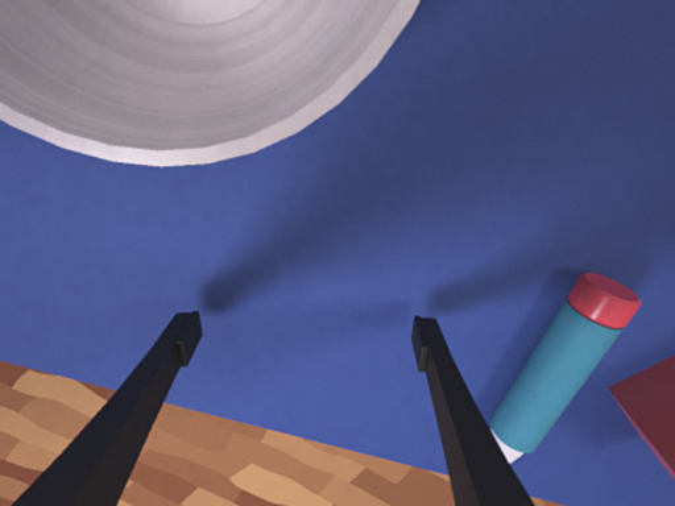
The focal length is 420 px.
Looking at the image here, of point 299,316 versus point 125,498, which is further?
point 125,498

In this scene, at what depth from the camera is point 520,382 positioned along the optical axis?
0.474ft

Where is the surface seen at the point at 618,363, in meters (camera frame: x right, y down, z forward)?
(0.103, 0.040, 0.152)

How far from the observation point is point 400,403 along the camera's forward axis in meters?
0.161

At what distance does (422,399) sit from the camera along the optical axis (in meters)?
0.160

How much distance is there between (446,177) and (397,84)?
2.9 cm

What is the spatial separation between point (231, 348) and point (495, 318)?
93mm

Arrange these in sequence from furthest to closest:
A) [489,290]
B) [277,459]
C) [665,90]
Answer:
[277,459]
[489,290]
[665,90]

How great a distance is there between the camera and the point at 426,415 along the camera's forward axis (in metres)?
0.164

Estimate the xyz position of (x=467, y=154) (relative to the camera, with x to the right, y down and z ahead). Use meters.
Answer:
(0.037, -0.028, 0.117)

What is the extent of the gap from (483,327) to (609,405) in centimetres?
6.7

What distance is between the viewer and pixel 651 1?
0.101 m

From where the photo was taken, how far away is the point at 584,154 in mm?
117

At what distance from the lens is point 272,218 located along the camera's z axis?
0.125 meters

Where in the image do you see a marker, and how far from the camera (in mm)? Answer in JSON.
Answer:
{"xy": [562, 361], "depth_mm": 132}

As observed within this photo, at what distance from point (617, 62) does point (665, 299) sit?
0.270 feet

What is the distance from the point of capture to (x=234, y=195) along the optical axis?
12.2 centimetres

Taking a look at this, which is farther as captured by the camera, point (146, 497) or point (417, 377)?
point (146, 497)
